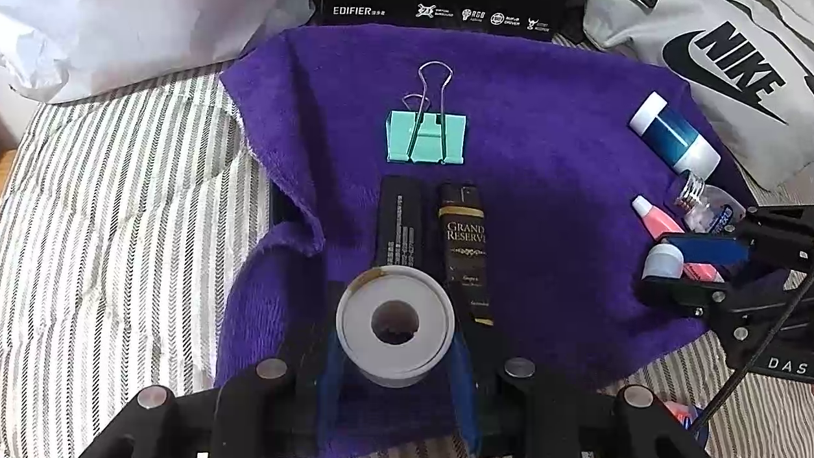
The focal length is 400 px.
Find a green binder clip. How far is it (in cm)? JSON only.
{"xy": [416, 137], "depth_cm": 20.7}
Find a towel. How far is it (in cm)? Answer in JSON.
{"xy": [556, 163], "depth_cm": 23.2}
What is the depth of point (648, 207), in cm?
20.8
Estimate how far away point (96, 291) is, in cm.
15.0
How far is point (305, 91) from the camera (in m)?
0.209
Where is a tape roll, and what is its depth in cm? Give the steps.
Position in the image: (394, 318)
Endpoints: (352, 280), (436, 364)
Size in pixels = √((436 − 352)² + (364 − 280)²) = 119 px
Real size ≈ 3.0 cm
Distance = focal length × real size / size in pixels = 400 × 3.0 / 119 = 10.1 cm
